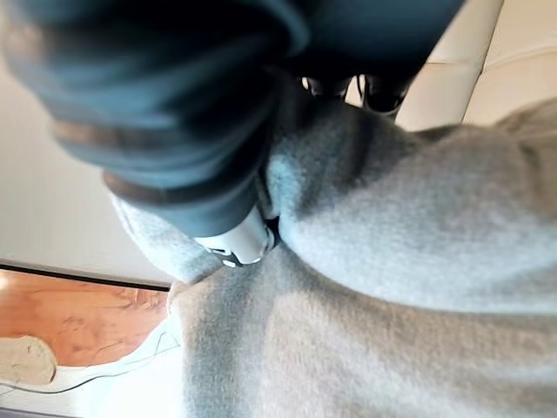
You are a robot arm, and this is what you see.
For this image, is pixel (365, 245) less than 20 cm away from the camera?
Answer: yes
Using depth, how far is pixel (254, 248) from pixel (510, 39) (centimeters)? Digits only.
Answer: 73.1
Is pixel (501, 212) nearer the camera than pixel (254, 248) is?
Answer: yes
I want to know how far pixel (365, 333) is from the camera. [centimeters] Digits only.
Answer: 9.6
Is distance camera to pixel (424, 325) smaller than 6 cm?
Answer: no
Ranking pixel (510, 39) and pixel (418, 48) by distance from the camera, which comes out farther?
Answer: pixel (510, 39)
